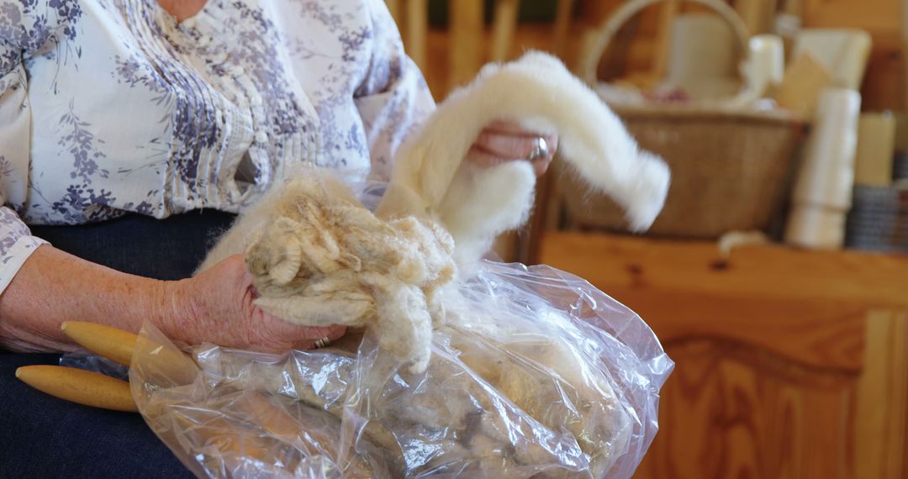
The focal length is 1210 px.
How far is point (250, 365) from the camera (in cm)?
98.0
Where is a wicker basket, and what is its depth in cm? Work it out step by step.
Pixel: (702, 171)
Edge pixels: (564, 200), (791, 152)
Span in the image = √((791 - 564)² + (200 - 152)²) = 232 px
True span ≈ 39.9 cm
Depth = focal length · true span / span in the image = 1210 · 39.9 / 232 = 208.1 cm
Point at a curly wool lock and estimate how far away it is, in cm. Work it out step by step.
Pixel: (351, 268)
Edge pixels: (261, 231), (442, 307)
Span in the image = √((442 - 261)² + (307 - 231)²) = 196 px
True span ≈ 14.9 cm
Depth = focal length · true span / span in the image = 1210 · 14.9 / 196 = 92.0 cm
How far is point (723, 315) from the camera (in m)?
2.053
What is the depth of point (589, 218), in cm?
221.3
